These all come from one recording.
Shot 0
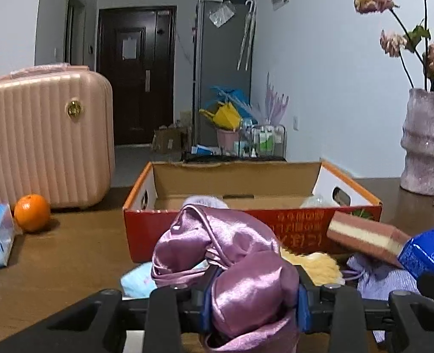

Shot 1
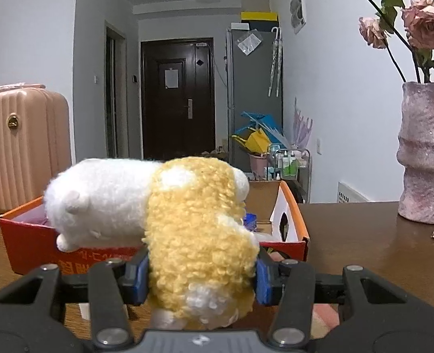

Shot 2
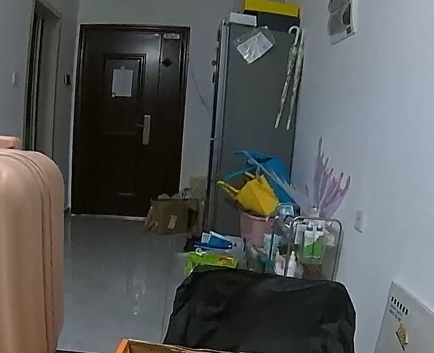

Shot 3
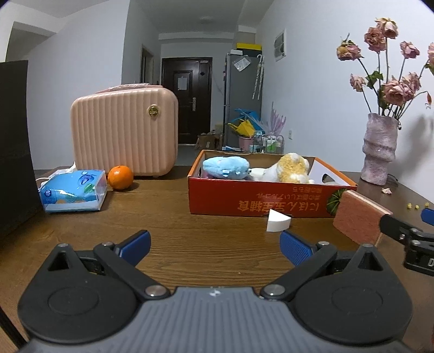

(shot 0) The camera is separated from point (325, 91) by 1.568m.
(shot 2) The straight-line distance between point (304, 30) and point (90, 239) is 2.518m.
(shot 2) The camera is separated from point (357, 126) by 1.916m.
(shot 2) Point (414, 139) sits 1.394m from the camera.
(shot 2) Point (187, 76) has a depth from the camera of 4.622m.
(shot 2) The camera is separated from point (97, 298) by 2.480m.
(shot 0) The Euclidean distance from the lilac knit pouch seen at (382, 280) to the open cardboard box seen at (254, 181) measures 0.344m.
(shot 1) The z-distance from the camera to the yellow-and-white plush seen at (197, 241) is 0.114m.
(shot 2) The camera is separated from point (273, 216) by 2.449m.
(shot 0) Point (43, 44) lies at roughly 2.417m from the camera.
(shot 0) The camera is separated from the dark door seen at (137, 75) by 4.539m.
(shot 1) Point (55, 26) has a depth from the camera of 2.333m.
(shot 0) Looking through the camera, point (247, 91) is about 3.109m away.
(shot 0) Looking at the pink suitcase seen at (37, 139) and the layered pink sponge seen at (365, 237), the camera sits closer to the layered pink sponge.
